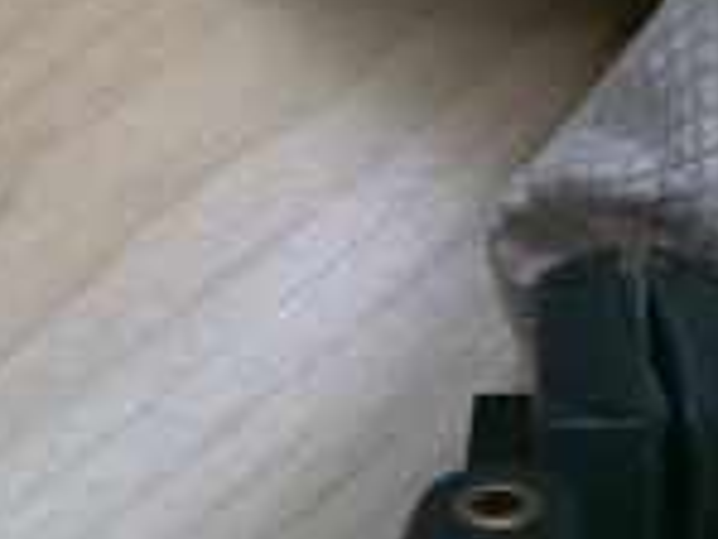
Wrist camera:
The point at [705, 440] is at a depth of 7.4 cm.
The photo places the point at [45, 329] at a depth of 13.6 cm.
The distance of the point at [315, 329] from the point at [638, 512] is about 6.3 cm.
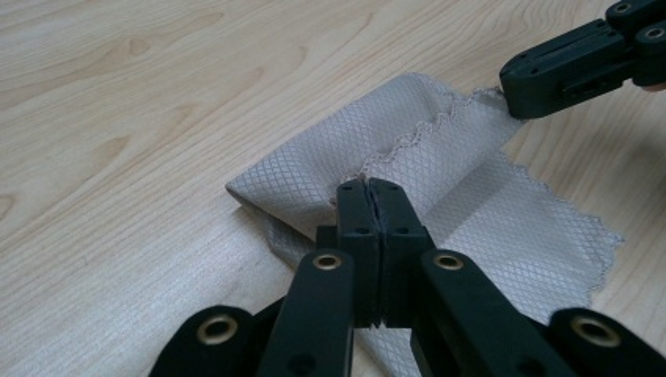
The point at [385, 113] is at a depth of 15.4 cm.
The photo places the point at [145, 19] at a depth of 21.3 cm.
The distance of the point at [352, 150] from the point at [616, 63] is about 10.2 cm.
